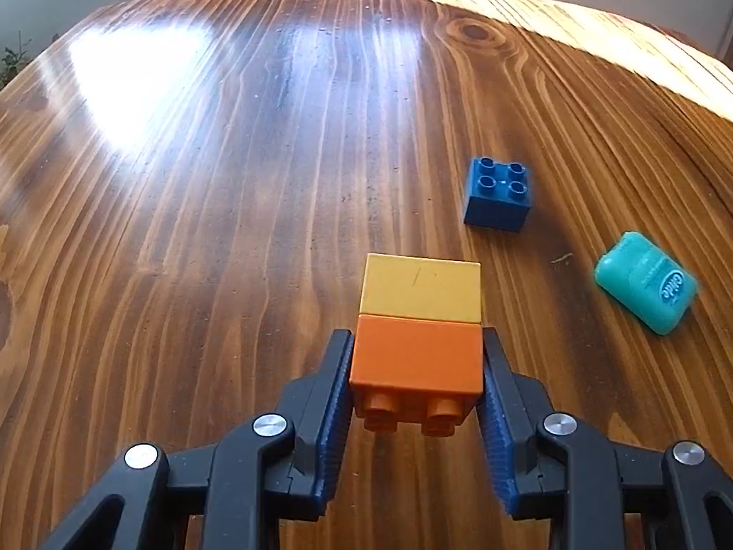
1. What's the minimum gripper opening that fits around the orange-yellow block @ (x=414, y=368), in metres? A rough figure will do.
0.03m
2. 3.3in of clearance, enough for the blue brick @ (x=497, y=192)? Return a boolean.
true
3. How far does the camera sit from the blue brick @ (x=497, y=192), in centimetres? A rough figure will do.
21cm
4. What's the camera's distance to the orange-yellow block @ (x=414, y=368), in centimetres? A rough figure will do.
10cm
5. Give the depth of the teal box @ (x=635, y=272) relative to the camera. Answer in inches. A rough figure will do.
7in
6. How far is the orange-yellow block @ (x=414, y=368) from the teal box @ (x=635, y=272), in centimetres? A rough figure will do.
14cm
